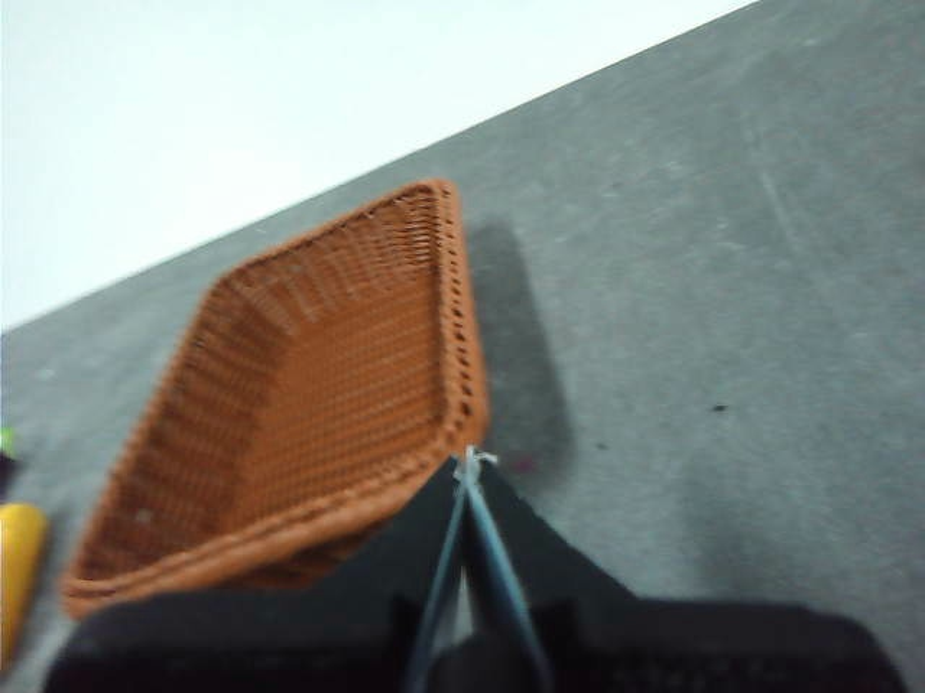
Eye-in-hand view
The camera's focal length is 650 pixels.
Prompt: How far should the end effector advance along its axis to be level with the basket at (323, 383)?
Response: Around 0.261 metres.

Prompt: Is the yellow vegetable less than 0.92 metres away from the gripper tips or not?
Response: Yes.

Prompt: Estimate how far the basket sits to the left or right of the gripper tips.
Response: Left: 0.095 metres.

